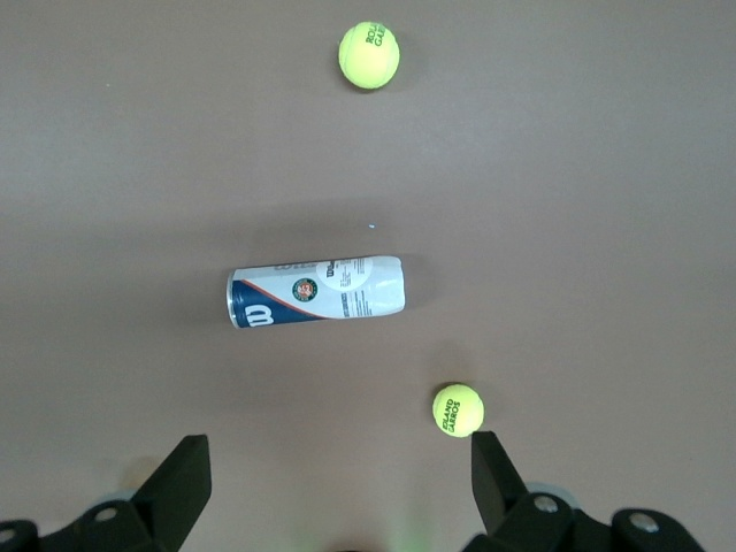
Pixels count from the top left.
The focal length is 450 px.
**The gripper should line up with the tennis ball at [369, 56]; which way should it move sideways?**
Right

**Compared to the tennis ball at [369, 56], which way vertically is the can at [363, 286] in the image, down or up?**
Down

